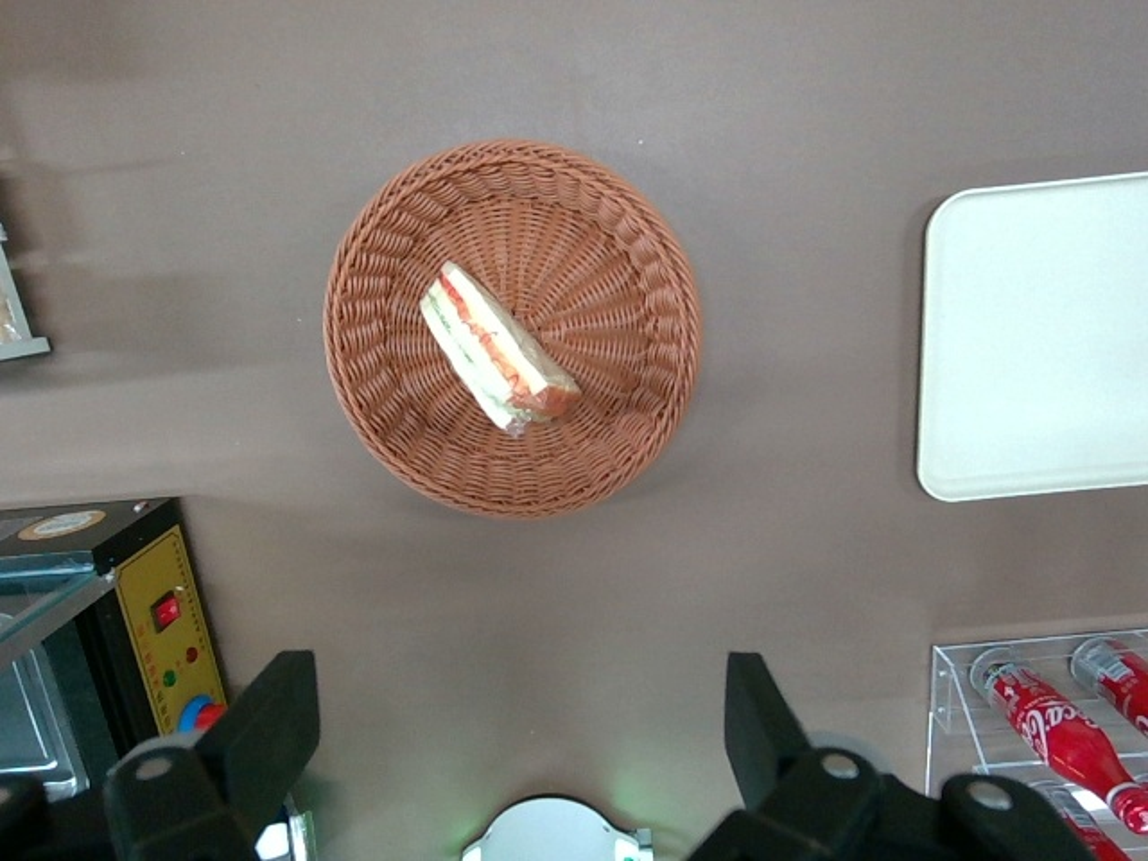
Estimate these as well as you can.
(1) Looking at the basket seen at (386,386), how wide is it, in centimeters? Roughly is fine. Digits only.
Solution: 29
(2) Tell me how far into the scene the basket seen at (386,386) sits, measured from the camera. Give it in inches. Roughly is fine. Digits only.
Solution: 23
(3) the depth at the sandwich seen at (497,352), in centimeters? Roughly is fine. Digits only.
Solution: 50
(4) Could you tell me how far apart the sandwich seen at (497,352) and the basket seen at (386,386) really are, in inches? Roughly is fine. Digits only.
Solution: 5
